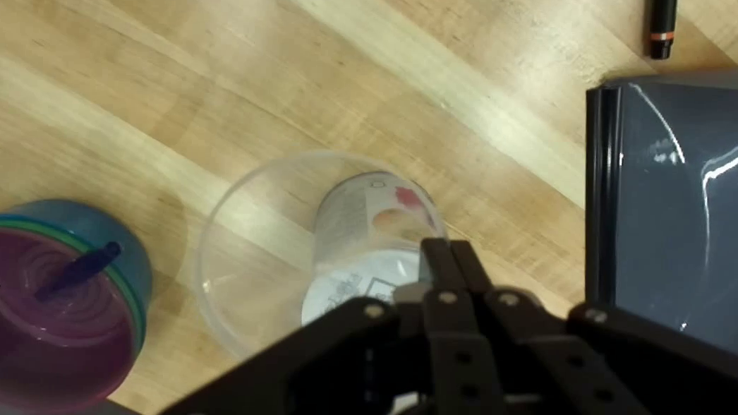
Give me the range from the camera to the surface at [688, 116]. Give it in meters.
0.278 meters or so.
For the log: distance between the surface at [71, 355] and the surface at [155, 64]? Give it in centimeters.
approx 19.1 centimeters
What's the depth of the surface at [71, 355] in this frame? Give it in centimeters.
Roughly 32.0 centimeters.
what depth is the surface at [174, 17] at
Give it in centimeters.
26.2 centimeters.
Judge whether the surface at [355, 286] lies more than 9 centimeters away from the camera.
Yes
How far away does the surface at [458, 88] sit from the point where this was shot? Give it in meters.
0.279 meters.
